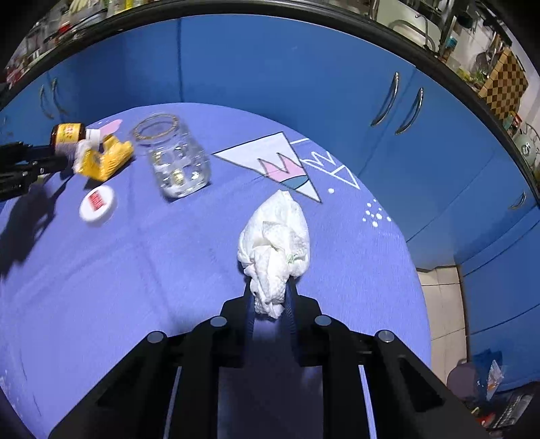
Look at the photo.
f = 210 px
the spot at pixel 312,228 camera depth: 16.8 centimeters
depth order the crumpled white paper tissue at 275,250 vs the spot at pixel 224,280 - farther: the spot at pixel 224,280
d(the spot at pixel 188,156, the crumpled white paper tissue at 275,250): 13.2 centimeters
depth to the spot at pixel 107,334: 9.7 centimeters
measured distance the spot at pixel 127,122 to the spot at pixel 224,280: 26.3 centimeters
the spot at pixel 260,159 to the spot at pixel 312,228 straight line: 8.9 centimeters
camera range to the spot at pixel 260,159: 20.1 centimeters
